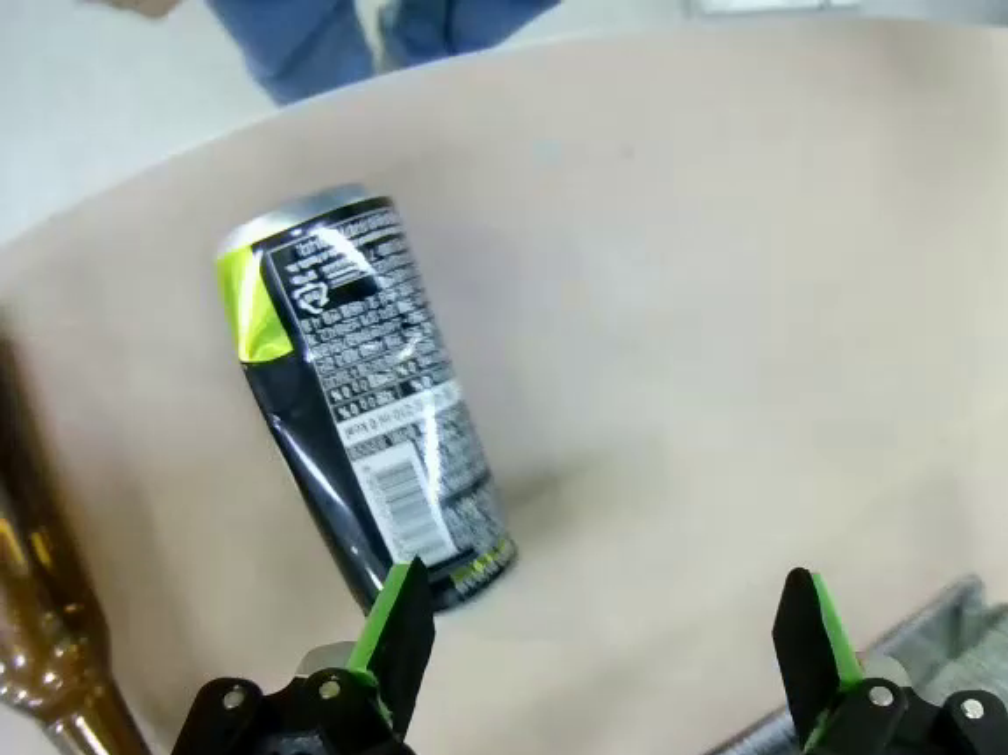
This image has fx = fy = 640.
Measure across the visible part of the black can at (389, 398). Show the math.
Actual span: about 5.0 cm
Opposite edges: (274, 440), (454, 375)
Span in pixels = sqrt((454 - 274)^2 + (440 - 375)^2) = 191 px
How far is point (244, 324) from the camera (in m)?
0.142
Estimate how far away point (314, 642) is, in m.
0.205
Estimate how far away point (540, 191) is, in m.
0.199
